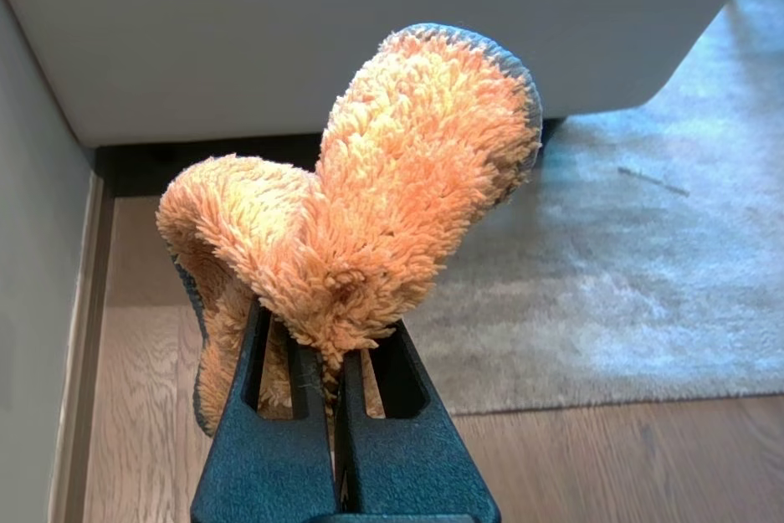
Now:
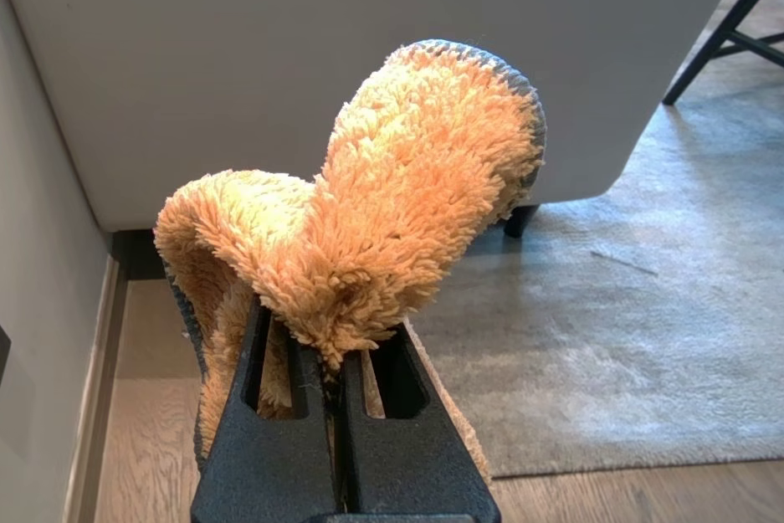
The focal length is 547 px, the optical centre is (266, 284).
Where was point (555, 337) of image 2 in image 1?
[572, 263]
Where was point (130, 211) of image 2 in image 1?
[115, 127]
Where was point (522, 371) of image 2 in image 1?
[535, 301]
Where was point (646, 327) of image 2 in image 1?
[670, 253]
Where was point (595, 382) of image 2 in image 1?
[610, 313]
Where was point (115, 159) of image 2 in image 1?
[89, 65]
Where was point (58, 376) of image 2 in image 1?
[40, 313]
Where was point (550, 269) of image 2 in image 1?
[573, 188]
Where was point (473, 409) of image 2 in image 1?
[481, 341]
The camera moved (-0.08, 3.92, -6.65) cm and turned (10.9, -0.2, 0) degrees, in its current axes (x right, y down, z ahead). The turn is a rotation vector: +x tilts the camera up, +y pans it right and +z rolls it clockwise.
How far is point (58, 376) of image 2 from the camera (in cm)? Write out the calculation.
Same point in image 1: (40, 313)
Lens distortion: small
Corrected for the turn = (40, 313) rotated by (-10.9, 0.2, 0) degrees = (36, 420)
Disparity in y = 420 - 376 = 44 px
Pixels from centre = 420 - 284 = 136 px
Depth = (focal length * move down - pixels from centre * move ahead) / disparity = (547 * 3.92 - 136 * (-6.65)) / 44 = (2144.24 - (-904.4)) / 44 = 3048.64 / 44 = 69.3 cm
